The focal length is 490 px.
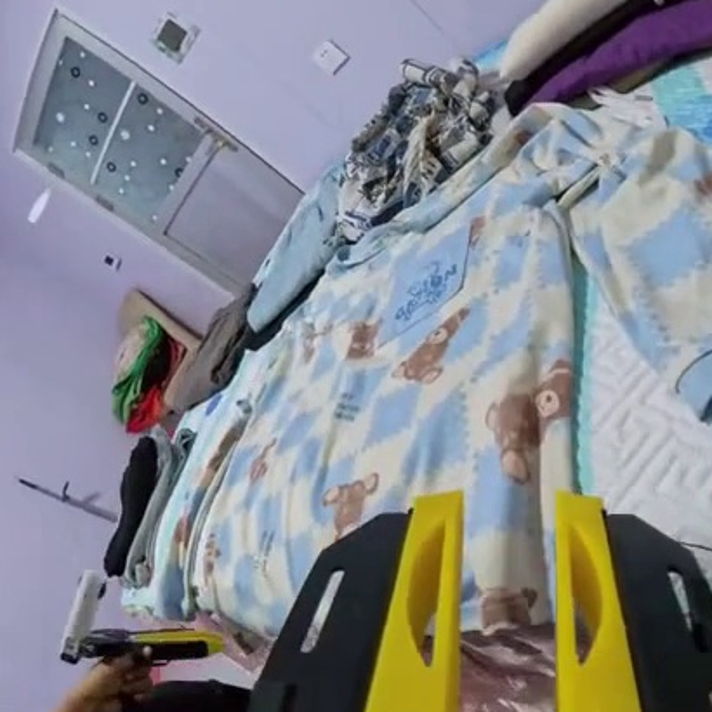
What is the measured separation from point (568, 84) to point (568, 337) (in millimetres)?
430

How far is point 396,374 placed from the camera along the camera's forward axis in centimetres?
48.9

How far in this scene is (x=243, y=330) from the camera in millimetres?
1253

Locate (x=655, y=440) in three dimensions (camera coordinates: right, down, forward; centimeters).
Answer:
(15.7, 3.8, 22.4)

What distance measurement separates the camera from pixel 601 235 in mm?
356

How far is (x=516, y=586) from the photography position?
0.798ft

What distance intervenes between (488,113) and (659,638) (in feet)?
2.551

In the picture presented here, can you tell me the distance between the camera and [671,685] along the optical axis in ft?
0.164

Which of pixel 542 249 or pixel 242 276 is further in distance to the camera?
pixel 242 276

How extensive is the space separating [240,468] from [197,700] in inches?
12.82

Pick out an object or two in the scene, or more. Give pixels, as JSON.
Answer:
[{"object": "blanket", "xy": [431, 348]}]

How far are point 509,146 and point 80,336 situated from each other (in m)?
2.895

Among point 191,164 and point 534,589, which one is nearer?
point 534,589

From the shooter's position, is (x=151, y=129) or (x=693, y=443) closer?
(x=693, y=443)

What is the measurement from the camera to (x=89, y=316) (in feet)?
9.572

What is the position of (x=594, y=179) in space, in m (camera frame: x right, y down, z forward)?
(0.213, -0.181, 0.432)

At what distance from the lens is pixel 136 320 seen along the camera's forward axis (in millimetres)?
2900

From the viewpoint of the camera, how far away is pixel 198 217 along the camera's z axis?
2364mm
